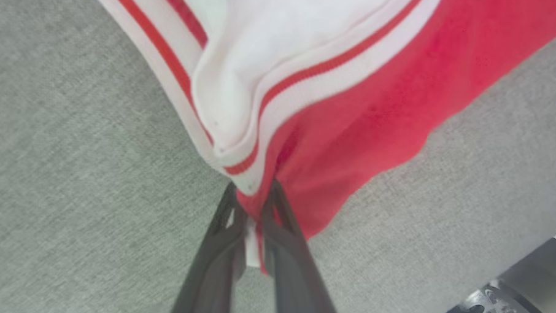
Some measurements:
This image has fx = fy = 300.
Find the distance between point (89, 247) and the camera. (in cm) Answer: Around 12.0 centimetres
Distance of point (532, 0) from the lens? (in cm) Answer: Around 11.5 centimetres
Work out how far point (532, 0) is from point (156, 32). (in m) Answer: Around 0.141 metres
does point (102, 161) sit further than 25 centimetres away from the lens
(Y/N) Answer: N
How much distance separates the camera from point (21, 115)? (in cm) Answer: Around 10.5 centimetres
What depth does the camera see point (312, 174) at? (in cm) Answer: Around 11.7 centimetres
